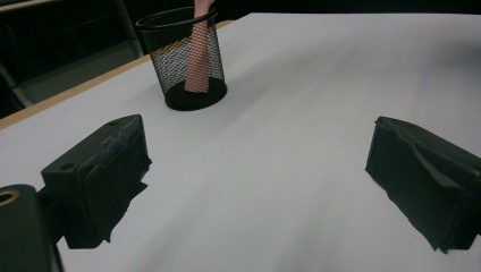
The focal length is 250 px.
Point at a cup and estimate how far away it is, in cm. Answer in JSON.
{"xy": [183, 56], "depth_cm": 26.0}
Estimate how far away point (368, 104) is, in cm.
26.1
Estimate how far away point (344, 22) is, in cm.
52.3
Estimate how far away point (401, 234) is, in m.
0.147
